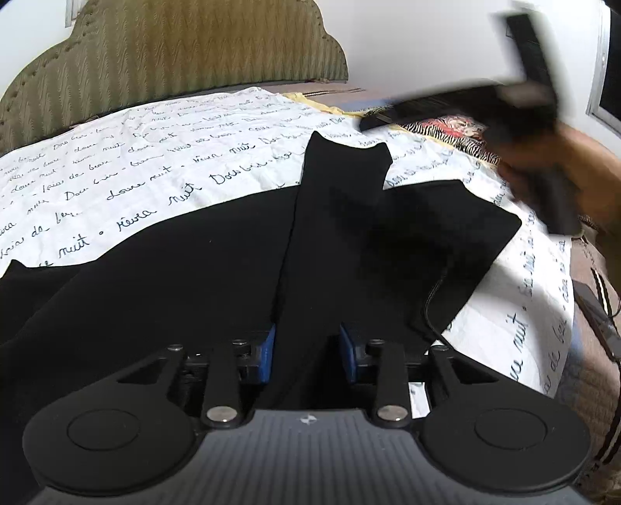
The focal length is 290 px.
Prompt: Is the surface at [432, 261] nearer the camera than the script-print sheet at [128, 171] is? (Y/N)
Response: Y

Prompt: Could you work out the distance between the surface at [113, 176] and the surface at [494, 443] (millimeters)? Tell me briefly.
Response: I get 400 mm.

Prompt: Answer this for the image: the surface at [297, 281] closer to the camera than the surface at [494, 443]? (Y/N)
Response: N

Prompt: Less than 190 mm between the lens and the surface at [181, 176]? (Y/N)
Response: N

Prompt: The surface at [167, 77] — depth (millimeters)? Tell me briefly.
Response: 878 mm, roughly.

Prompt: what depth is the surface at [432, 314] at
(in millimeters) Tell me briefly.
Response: Looks like 181 mm.

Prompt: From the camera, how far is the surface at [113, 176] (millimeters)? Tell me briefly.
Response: It's 288 mm away.

